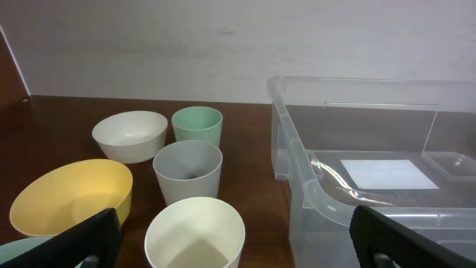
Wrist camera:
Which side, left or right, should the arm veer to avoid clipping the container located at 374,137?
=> left
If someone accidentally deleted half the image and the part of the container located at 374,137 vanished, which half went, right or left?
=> right
